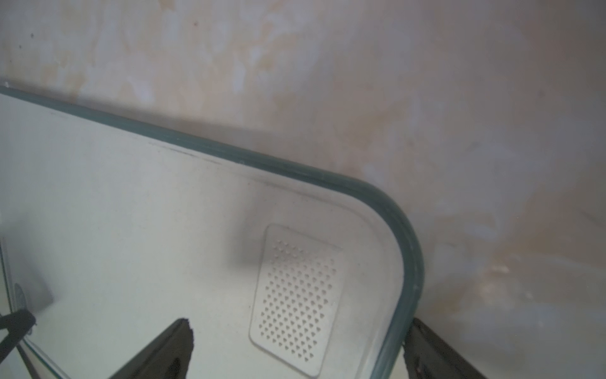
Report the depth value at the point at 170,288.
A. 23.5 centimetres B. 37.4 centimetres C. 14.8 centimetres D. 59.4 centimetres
C. 14.8 centimetres
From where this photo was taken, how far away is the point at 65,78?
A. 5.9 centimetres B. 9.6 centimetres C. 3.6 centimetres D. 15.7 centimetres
D. 15.7 centimetres
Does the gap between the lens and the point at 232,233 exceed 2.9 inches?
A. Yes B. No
A. Yes
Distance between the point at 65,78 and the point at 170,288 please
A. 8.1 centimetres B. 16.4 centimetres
B. 16.4 centimetres
